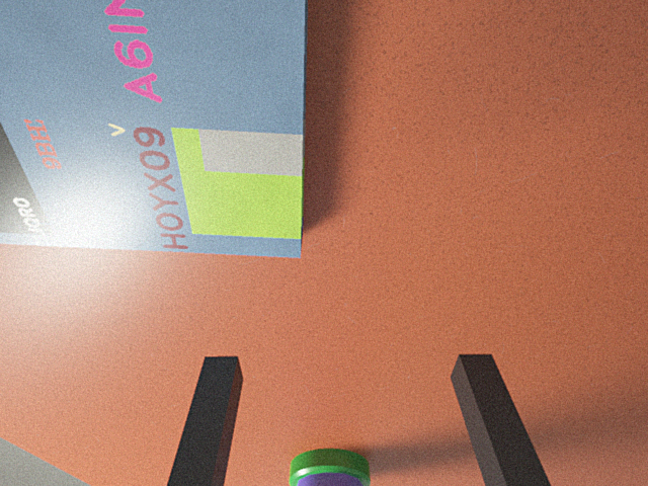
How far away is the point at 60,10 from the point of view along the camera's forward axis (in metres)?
0.13

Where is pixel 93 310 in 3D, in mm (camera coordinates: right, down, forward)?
(-167, 49, 258)

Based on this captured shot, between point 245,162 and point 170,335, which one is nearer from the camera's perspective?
point 245,162

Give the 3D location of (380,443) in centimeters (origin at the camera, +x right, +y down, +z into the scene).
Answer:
(5.9, 21.0, 37.4)

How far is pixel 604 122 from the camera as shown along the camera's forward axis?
17.5 centimetres

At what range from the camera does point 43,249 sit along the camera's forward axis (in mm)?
226

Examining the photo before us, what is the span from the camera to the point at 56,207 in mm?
180

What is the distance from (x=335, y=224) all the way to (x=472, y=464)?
0.36m

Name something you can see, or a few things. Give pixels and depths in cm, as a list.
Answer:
- book [154, 125]: 15.5 cm

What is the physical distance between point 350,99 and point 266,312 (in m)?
0.16

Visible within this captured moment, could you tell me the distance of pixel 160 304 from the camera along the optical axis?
25.4 cm

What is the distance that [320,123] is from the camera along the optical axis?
0.580ft

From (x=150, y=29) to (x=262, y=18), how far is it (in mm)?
43

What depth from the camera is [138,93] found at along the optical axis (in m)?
0.15

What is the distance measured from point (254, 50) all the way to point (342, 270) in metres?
0.14

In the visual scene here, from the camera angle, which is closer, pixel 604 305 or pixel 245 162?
pixel 245 162

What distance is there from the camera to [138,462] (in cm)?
40.6

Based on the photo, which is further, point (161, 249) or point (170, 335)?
point (170, 335)
